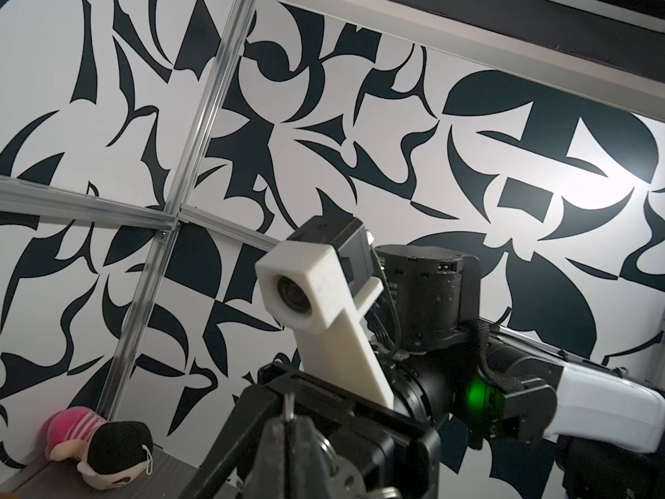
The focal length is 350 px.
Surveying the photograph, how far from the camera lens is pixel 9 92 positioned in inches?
12.49

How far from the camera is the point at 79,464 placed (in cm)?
50.6

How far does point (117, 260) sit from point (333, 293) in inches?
24.49

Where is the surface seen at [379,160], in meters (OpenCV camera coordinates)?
(0.096, -0.179, 0.772)

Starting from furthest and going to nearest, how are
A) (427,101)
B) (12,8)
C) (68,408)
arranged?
(427,101) → (68,408) → (12,8)

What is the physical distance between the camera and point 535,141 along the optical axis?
0.783 meters

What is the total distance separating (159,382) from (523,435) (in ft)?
2.400

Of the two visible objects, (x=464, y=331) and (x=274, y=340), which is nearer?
(x=464, y=331)

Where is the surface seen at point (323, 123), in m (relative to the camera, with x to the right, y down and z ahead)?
(-0.023, -0.259, 0.768)

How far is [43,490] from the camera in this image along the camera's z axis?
0.489m

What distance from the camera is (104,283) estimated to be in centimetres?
60.1

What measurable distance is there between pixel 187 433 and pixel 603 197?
987mm

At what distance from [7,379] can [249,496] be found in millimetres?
596

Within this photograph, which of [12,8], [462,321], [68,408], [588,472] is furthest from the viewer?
[68,408]

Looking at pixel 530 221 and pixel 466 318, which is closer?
pixel 466 318

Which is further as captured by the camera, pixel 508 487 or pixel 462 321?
pixel 508 487

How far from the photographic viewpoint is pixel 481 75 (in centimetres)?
77.9

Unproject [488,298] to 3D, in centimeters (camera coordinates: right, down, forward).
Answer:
(31.4, 9.3, 78.0)

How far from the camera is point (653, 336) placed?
0.792 meters

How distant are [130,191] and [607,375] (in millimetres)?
671

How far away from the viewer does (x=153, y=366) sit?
2.462 ft

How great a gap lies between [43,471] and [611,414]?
2.471ft

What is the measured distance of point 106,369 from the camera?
0.701 metres
